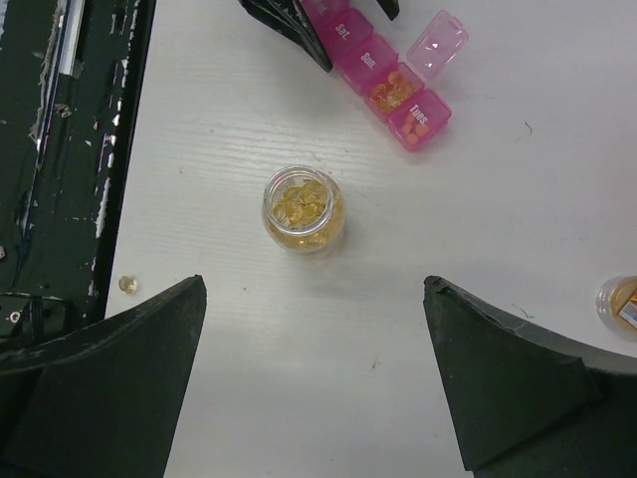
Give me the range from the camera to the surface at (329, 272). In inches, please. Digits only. 11.2
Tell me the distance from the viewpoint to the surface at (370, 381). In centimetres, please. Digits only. 27.4
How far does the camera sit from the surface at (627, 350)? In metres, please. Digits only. 0.263
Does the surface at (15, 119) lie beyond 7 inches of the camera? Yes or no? Yes.
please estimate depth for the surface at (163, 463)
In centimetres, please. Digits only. 11.1
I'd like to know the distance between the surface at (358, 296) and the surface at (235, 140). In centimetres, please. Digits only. 15.3
